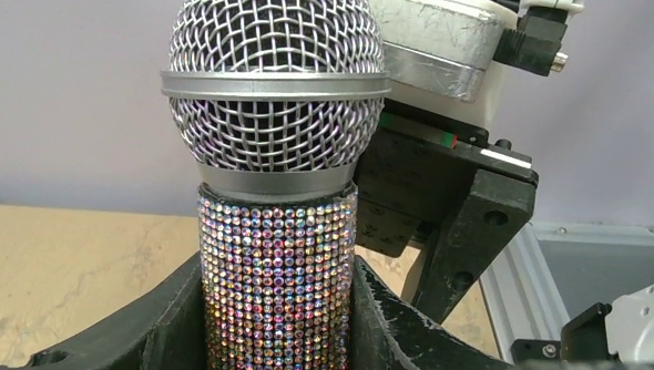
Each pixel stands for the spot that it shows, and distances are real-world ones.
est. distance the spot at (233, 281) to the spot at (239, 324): 10 millimetres
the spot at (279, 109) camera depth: 89 millimetres
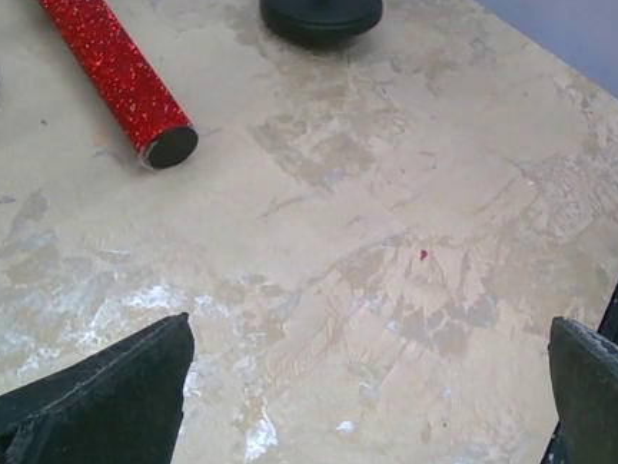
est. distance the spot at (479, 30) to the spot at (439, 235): 322 millimetres
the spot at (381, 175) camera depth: 480 millimetres
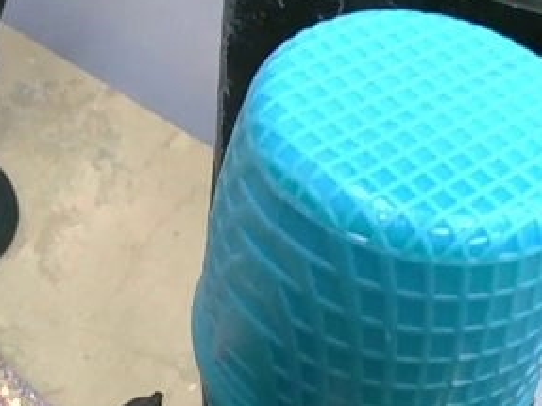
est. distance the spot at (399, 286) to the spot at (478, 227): 9 millimetres
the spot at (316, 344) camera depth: 80 millimetres
